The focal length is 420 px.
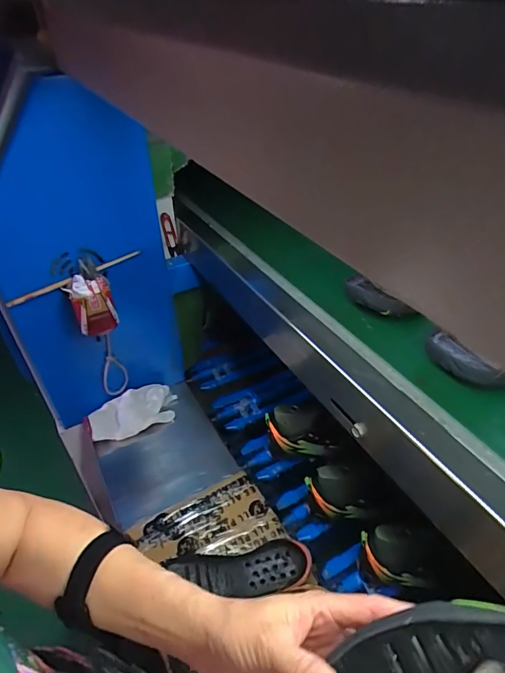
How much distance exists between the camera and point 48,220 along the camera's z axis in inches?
46.18

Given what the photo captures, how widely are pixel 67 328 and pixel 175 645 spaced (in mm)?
610

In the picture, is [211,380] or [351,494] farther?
[211,380]

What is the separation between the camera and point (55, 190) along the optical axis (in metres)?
1.030

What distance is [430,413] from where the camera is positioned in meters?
0.434

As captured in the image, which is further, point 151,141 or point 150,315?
point 150,315

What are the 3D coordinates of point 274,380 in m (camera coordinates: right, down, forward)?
(0.053, 0.103, 1.001)

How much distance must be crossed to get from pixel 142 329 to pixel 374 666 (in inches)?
29.00

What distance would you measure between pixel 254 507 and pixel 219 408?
26.2cm

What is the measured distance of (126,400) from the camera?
0.891 meters

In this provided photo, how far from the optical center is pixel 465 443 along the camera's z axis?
40.3cm

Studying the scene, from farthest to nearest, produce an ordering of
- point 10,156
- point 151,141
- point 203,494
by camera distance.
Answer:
1. point 10,156
2. point 203,494
3. point 151,141

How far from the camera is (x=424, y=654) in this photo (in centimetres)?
23.7

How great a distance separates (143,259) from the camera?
757 mm

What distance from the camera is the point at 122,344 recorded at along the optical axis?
87.9 centimetres

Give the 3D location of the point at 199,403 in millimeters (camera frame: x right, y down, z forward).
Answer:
(-128, 161, 1016)

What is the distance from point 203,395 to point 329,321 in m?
0.561

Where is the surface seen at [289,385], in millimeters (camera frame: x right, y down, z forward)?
(86, 115, 985)

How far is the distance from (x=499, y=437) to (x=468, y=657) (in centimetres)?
23.9

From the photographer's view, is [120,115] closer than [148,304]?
Yes

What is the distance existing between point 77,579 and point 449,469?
334mm

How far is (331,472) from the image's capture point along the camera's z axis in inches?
27.96

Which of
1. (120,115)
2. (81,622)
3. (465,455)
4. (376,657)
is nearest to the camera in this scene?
(376,657)
